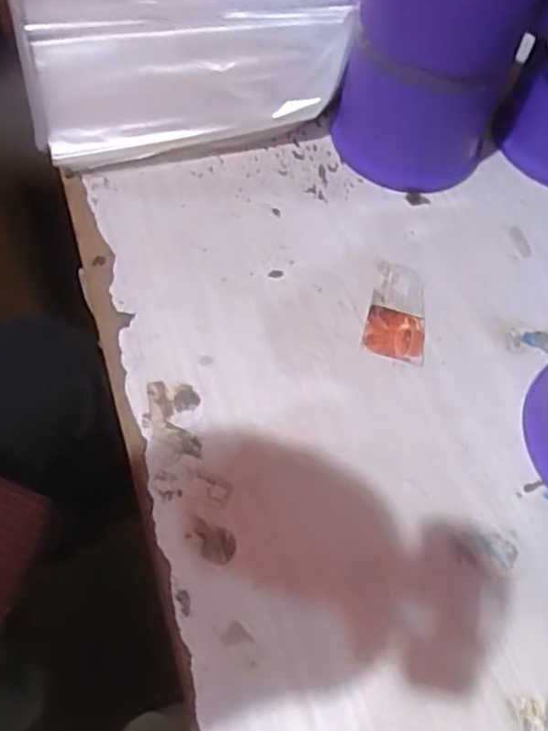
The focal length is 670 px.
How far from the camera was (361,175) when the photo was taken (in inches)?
26.49

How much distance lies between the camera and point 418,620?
48.7 cm

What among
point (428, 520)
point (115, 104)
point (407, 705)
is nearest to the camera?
point (407, 705)

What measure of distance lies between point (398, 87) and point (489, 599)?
450mm

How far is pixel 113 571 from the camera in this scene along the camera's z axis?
1.00 meters

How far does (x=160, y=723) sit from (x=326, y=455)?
0.62 metres

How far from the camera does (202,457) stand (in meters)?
0.53

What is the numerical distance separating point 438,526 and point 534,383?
6.45 inches

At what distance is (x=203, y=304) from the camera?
59.0 cm

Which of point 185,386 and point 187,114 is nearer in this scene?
point 185,386

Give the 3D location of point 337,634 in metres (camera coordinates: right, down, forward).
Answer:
(0.044, 0.183, 0.478)

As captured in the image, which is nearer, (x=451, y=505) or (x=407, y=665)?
(x=407, y=665)

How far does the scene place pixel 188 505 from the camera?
51.0 centimetres

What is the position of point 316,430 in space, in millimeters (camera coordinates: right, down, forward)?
(34, 51, 544)

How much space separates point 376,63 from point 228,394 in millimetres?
345

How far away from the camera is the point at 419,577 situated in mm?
500

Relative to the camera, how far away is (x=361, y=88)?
25.15 inches

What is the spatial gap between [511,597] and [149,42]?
0.61 m

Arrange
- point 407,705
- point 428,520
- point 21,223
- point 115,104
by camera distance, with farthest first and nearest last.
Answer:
point 21,223 → point 115,104 → point 428,520 → point 407,705

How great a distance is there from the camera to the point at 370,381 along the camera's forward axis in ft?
1.88

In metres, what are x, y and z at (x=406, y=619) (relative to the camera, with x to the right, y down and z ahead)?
(0.093, 0.177, 0.487)

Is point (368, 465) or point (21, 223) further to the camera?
point (21, 223)

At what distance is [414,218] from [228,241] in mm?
188
